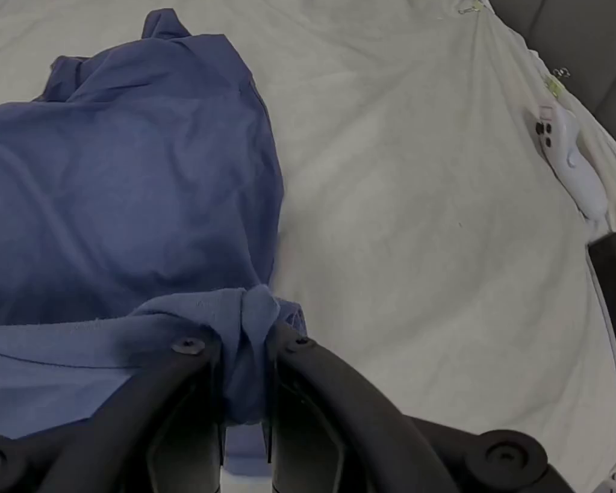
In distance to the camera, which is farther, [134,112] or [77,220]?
[134,112]

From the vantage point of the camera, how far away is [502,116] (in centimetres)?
32.6

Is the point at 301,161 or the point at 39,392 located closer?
the point at 39,392

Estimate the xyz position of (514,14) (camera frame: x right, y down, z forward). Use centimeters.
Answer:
(34.3, -33.0, 38.9)

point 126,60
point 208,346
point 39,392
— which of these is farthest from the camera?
point 126,60

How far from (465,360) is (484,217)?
12.1 cm

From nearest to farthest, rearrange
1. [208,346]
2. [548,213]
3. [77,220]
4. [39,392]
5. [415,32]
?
[208,346] → [39,392] → [77,220] → [548,213] → [415,32]

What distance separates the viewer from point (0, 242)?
0.197m

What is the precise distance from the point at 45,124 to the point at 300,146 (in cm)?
24.1

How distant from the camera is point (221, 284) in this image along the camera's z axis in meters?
0.214

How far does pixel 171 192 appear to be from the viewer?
0.238m

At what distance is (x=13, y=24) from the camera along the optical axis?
33.1cm

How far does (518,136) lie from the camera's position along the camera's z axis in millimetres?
318

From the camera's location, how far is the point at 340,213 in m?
0.259

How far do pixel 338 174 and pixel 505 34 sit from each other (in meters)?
0.372

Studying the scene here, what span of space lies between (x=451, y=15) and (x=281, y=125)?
35.7 cm

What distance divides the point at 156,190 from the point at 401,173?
0.199 meters

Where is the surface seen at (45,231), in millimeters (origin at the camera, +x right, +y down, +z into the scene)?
(-196, -3, 207)

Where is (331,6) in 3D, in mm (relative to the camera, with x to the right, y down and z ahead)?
(44, -319, 385)

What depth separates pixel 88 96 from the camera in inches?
9.63

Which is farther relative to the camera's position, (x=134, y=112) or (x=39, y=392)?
(x=134, y=112)

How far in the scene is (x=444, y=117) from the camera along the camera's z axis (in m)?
0.313

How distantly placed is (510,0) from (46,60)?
68.4 centimetres
